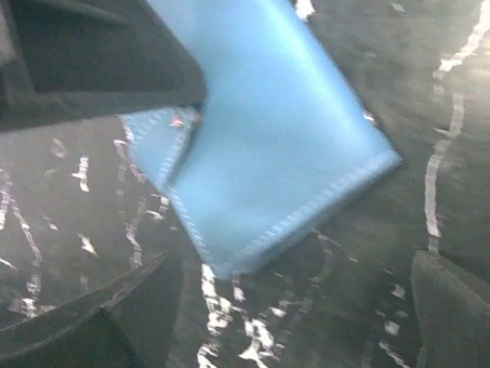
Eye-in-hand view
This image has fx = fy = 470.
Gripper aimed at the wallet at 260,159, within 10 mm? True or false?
false
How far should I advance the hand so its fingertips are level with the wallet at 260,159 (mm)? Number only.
25
